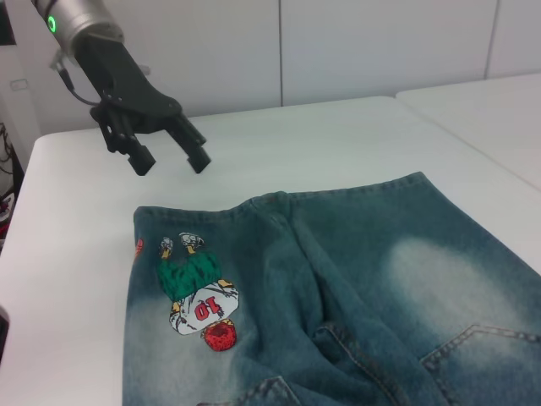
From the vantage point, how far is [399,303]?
0.419 meters

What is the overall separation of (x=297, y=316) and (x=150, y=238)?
0.170 metres

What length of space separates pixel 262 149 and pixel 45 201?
278mm

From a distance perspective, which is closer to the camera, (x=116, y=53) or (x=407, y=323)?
(x=407, y=323)

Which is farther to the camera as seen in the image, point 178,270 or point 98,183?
point 98,183

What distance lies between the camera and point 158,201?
583 millimetres

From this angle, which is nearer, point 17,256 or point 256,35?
point 17,256

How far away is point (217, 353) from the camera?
377 millimetres

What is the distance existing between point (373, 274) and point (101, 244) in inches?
10.57

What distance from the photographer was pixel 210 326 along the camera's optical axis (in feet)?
1.312

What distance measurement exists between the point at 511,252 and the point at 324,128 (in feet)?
1.160

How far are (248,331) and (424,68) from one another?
0.641m

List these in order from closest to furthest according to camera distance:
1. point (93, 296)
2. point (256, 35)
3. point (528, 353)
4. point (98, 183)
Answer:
point (528, 353)
point (93, 296)
point (98, 183)
point (256, 35)

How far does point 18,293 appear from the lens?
0.452 metres

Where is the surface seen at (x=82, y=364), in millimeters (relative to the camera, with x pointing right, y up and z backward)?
(-141, -117, -378)

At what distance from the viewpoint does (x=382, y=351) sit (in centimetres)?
36.2

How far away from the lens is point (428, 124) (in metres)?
0.748

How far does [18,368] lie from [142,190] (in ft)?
0.889

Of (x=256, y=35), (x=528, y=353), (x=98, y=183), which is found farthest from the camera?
(x=256, y=35)

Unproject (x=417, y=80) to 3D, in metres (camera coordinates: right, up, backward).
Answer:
(0.241, 0.211, -0.881)

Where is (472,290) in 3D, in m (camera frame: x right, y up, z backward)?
(0.163, -0.071, -0.428)

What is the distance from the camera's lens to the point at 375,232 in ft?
1.658

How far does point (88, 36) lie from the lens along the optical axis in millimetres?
468
